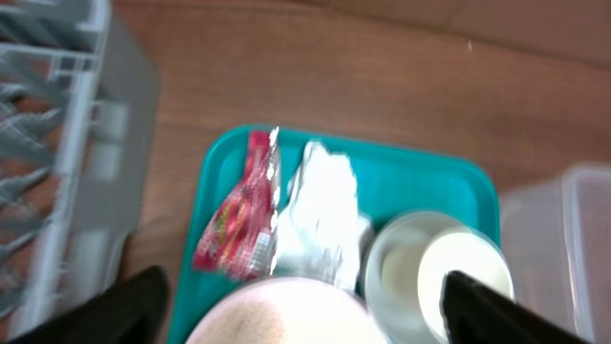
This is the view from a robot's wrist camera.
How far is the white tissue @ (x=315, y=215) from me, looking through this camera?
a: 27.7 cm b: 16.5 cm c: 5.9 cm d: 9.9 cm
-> a: 27.7 cm
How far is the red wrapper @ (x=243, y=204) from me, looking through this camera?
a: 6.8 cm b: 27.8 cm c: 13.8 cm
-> b: 27.8 cm
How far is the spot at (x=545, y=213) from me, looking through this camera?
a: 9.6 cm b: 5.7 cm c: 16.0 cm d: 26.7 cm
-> d: 26.7 cm
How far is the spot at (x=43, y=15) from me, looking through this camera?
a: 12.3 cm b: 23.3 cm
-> b: 23.3 cm
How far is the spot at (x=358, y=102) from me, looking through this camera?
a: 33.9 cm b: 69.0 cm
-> a: 33.9 cm
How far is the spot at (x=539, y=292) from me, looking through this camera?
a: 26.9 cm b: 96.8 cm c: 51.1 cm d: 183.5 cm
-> a: 26.9 cm
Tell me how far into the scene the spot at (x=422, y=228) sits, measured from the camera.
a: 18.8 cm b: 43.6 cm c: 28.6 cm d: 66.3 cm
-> c: 28.6 cm
